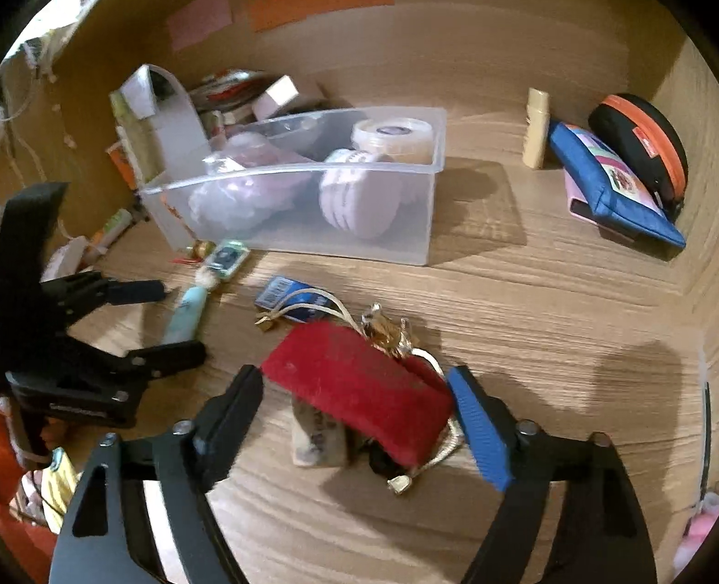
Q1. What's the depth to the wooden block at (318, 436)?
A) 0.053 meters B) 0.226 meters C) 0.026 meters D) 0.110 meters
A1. D)

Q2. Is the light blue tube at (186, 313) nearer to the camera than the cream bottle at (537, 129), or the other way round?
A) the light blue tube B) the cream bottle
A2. A)

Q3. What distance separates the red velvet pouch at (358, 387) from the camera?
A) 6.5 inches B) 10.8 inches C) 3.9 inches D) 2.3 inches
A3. C)

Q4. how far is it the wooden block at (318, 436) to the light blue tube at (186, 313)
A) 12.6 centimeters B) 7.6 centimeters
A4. A)

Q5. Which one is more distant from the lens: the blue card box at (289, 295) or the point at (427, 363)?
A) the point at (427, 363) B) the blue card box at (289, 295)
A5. B)

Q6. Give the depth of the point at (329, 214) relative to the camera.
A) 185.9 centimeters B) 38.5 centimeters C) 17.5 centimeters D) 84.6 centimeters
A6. C)

